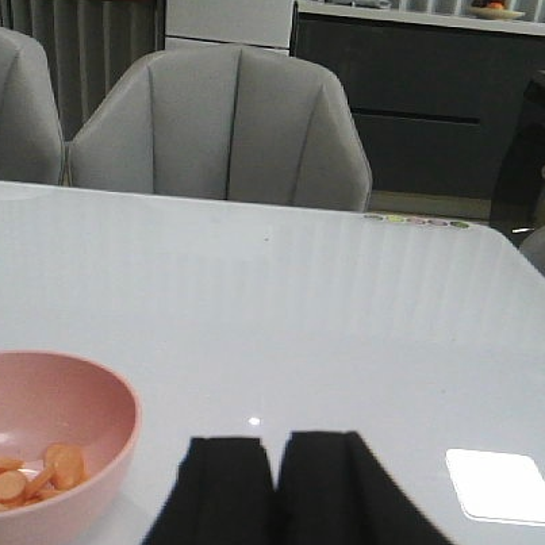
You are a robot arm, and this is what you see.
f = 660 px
Q: Right or left: which way to slide the gripper toward the bowl at column 10, row 403?
(A) left (B) right
A: A
Q: How much further along its pointing direction must the tool tip go to reach the level of the bowl at column 10, row 403?
(A) 12 cm (B) 23 cm (C) 16 cm (D) 8 cm
A: B
